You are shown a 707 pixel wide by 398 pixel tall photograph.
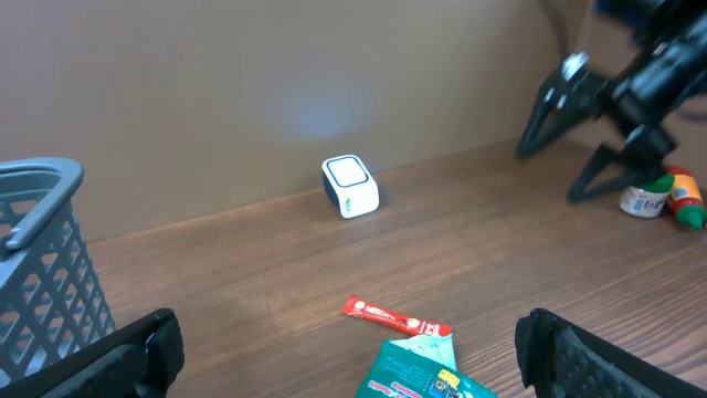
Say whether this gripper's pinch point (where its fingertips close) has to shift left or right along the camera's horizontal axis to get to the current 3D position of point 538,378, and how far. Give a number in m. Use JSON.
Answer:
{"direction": "right", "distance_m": 0.047}

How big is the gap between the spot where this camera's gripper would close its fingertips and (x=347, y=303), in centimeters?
46.1

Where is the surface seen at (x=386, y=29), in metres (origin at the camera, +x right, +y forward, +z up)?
(0.066, 0.742, 0.355)

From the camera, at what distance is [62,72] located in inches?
21.79

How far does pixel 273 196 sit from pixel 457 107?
515 millimetres

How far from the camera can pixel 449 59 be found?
842 mm

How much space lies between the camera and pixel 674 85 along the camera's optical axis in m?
0.30

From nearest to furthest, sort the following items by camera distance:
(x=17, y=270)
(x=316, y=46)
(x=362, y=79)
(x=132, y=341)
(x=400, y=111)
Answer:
(x=132, y=341) < (x=17, y=270) < (x=316, y=46) < (x=362, y=79) < (x=400, y=111)

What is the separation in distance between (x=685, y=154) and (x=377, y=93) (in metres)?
0.72

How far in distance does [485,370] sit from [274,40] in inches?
25.03

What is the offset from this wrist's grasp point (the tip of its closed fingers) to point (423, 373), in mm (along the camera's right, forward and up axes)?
(77, 299, -157)

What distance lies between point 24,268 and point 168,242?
1.476 feet

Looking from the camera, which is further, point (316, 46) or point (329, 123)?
point (329, 123)

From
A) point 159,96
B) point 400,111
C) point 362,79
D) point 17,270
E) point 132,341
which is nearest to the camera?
point 132,341

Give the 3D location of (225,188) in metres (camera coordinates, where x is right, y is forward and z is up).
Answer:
(-0.272, 0.758, 0.025)

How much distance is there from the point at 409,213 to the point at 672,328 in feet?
1.45

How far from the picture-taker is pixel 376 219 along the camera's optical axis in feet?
2.41

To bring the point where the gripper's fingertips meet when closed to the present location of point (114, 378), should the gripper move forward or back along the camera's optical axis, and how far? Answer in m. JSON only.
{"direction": "back", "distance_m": 0.025}

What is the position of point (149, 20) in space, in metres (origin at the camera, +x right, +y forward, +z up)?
(-0.328, 0.569, 0.288)

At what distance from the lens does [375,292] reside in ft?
1.86

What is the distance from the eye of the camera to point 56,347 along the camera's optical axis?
11.64 inches

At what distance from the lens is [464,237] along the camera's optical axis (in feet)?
2.22

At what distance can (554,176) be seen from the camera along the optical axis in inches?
33.99

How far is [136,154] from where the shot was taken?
653 mm

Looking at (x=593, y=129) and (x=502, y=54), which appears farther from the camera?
(x=593, y=129)

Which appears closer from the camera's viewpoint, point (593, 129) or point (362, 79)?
point (362, 79)

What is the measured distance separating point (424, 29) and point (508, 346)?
647 mm
